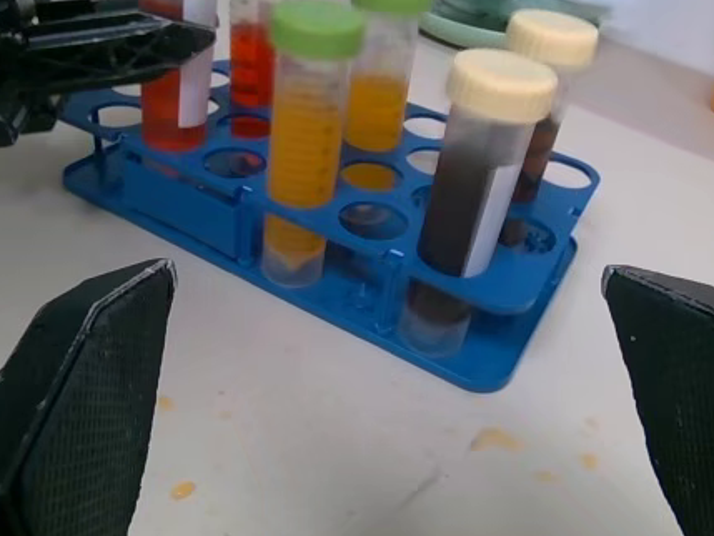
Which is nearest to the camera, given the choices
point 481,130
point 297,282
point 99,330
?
point 99,330

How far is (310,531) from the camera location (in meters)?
0.21

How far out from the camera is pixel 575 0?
0.57 m

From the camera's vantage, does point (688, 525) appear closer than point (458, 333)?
Yes

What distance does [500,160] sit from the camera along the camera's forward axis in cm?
21.2

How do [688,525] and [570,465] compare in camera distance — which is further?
[570,465]

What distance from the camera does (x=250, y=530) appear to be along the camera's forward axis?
0.674ft

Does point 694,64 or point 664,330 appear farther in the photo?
point 694,64

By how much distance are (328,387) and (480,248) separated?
80mm

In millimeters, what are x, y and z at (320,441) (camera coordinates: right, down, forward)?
(-13, 62, 237)

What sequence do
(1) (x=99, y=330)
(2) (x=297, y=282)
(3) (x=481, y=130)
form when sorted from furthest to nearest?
(2) (x=297, y=282) > (3) (x=481, y=130) > (1) (x=99, y=330)

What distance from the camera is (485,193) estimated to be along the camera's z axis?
22.0 centimetres

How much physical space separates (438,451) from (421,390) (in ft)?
0.10

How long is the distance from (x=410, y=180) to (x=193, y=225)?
0.335 ft

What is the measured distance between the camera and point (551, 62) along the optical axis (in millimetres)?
249

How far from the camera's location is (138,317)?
0.272 feet

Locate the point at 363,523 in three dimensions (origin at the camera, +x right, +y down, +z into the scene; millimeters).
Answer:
(2, 82, 213)

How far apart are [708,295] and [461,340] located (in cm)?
18.3

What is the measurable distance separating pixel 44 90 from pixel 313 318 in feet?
0.47

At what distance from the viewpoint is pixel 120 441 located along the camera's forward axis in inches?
3.02

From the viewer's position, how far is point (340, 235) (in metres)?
0.25

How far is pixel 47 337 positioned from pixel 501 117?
164 millimetres

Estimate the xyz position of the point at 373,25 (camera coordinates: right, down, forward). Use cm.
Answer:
(0.7, -10.4, 27.9)
